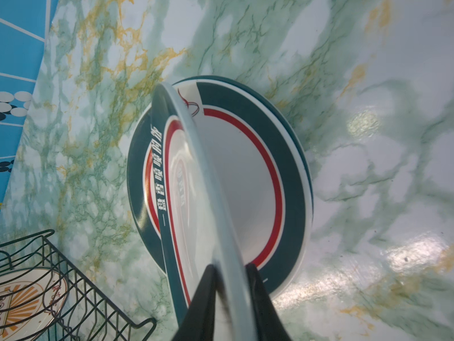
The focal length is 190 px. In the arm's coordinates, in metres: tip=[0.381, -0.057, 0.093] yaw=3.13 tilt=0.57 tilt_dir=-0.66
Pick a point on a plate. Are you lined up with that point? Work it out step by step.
Plate: at (15, 290)
Spot straight below the gripper: (262, 225)
Gap right in the picture: about -0.414 m
Gap up in the picture: about -0.176 m
Picture right, in the arm's axes = (cos(yaw), sin(yaw)) = (cos(3.13), sin(3.13)) = (-1.000, 0.012)
Picture up, in the arm's axes = (-sin(yaw), cos(yaw)) = (-0.012, -1.000)
Move = gap right * picture right + gap up * picture up = -0.414 * (-1.000, 0.012) + (-0.176) * (-0.012, -1.000) = (0.416, 0.171) m
New position = tip + move = (0.381, -0.057) + (0.416, 0.171) = (0.797, 0.114) m
Distance to move = sqrt(0.416^2 + 0.171^2) = 0.450 m
Lined up (within 0.02 m)? 0.450 >= 0.02, so no
